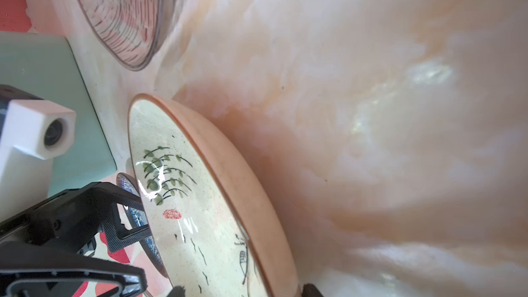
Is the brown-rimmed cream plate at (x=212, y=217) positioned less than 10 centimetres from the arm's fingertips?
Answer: yep
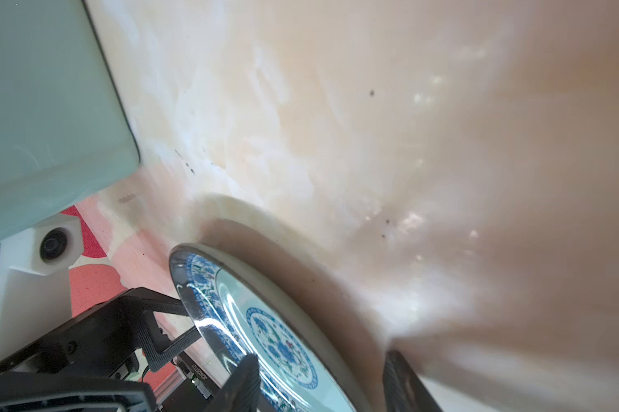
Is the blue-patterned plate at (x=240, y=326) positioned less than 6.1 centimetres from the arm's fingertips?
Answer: nope
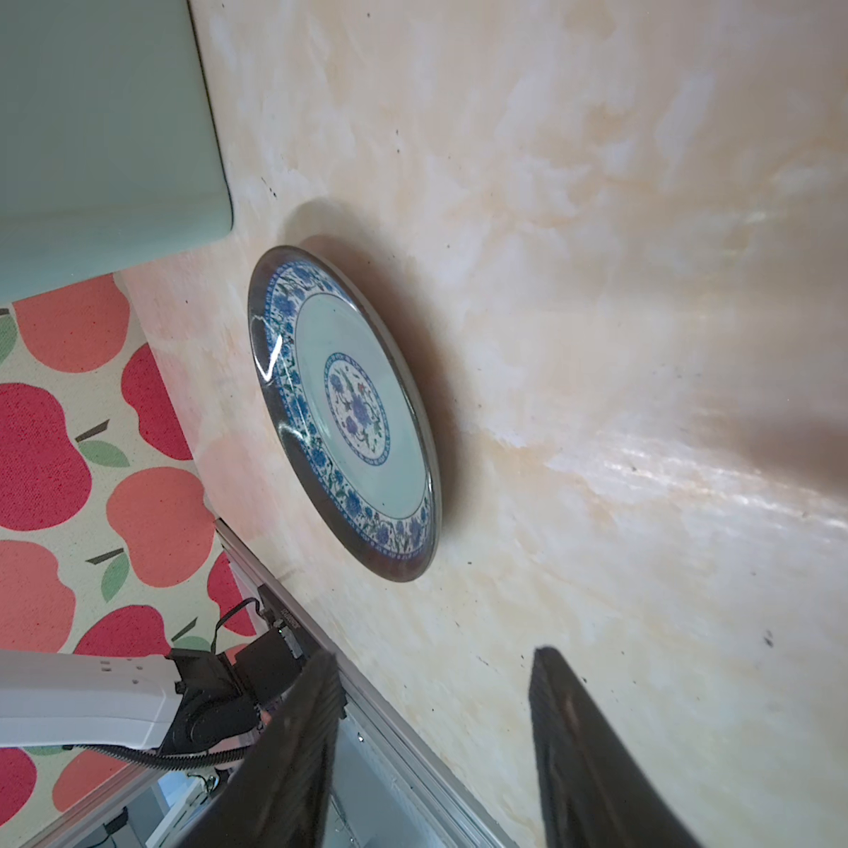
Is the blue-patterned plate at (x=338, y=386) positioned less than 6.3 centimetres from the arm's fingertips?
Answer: nope
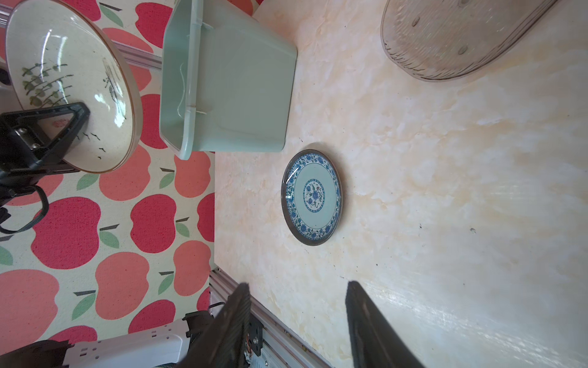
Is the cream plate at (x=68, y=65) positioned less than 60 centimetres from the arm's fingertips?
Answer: yep
